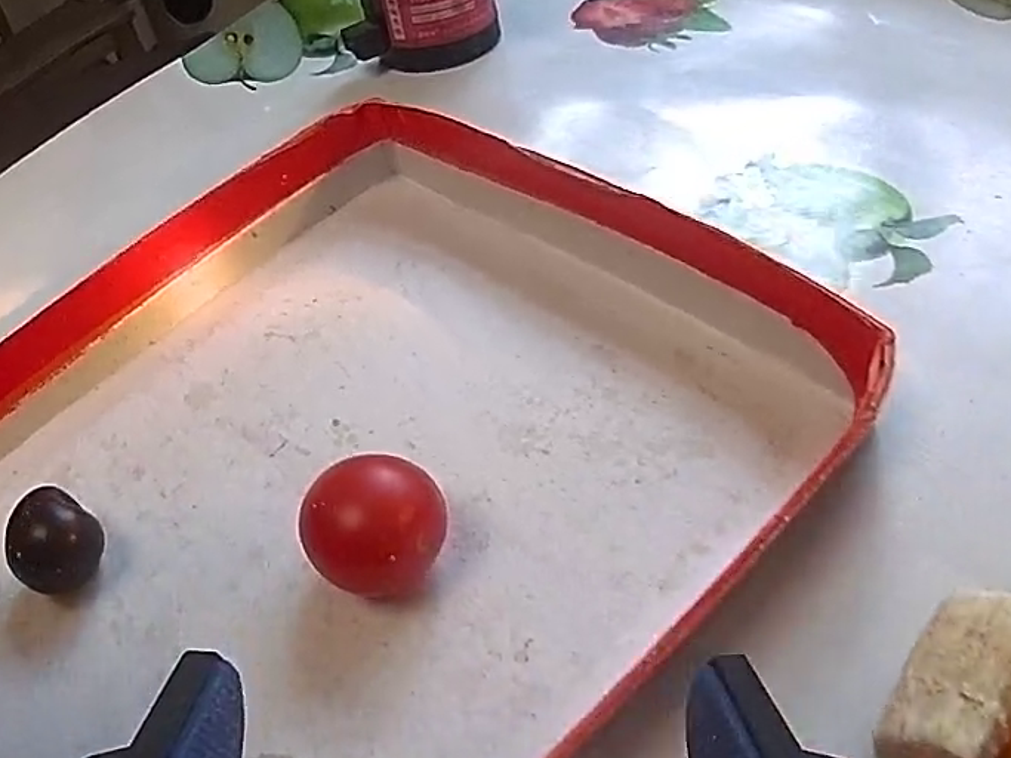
<question>So if the small dark round fruit near (52, 541) were to go to where the red tomato near (373, 521) is, what's that move in the camera's left/right, up/down and forward/back? Measure in mm.</question>
<answer>85 millimetres right, 8 millimetres up, 21 millimetres back.</answer>
<question>Quick check: is the red tomato near (373, 521) less than 60 millimetres wide?</question>
<answer>Yes.</answer>
